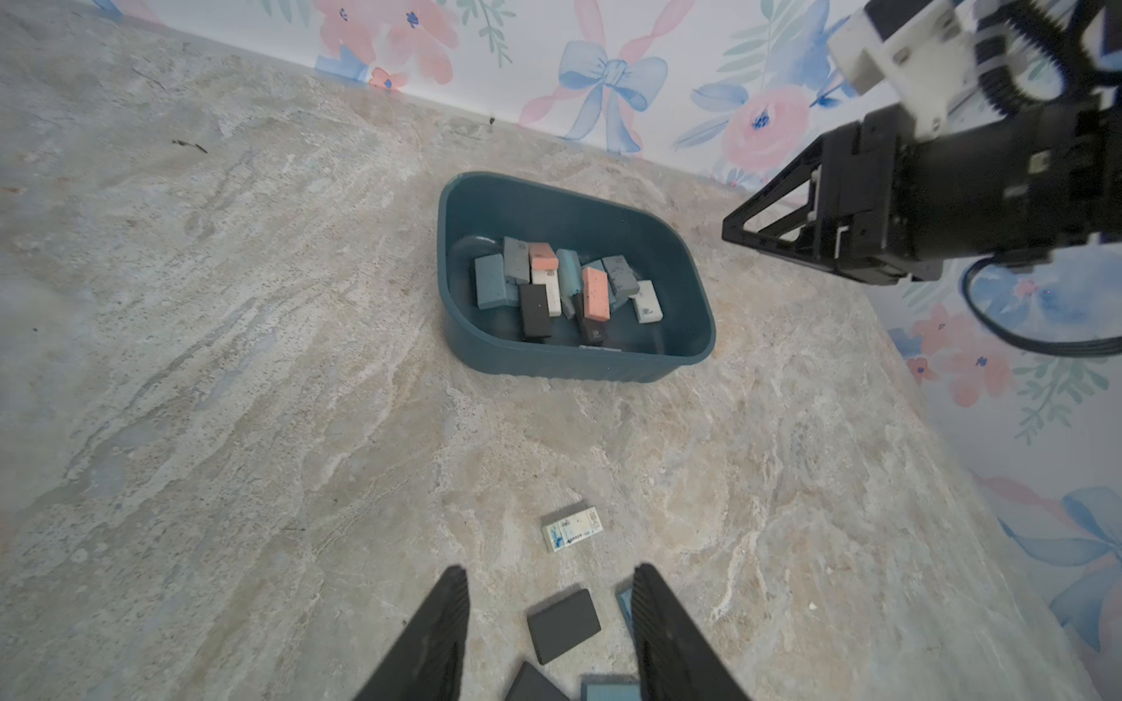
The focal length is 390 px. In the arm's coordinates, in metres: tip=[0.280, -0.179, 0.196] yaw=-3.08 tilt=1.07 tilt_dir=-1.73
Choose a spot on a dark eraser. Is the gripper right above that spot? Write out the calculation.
Dark eraser: at (563, 625)
Spot straight below the gripper: (443, 605)
Gap right in the image: about 0.075 m
Gap up in the image: about -0.011 m
Image right, in the arm's axes = (cos(yaw), sin(yaw)) = (cos(-3.08), sin(-3.08)) = (-0.998, -0.062)
Image up, in the arm's axes = (-sin(yaw), cos(yaw)) = (0.062, -0.998)
Move = gap right * image right + gap up * image up = 0.075 * (-0.998, -0.062) + (-0.011) * (0.062, -0.998) = (-0.076, 0.006) m
Target = tip + move = (0.280, -0.179) + (-0.076, 0.006) = (0.204, -0.173) m
Distance to move = sqrt((-0.076)^2 + 0.006^2) = 0.076 m
Lined up (within 0.02 m)? 0.076 >= 0.02, so no
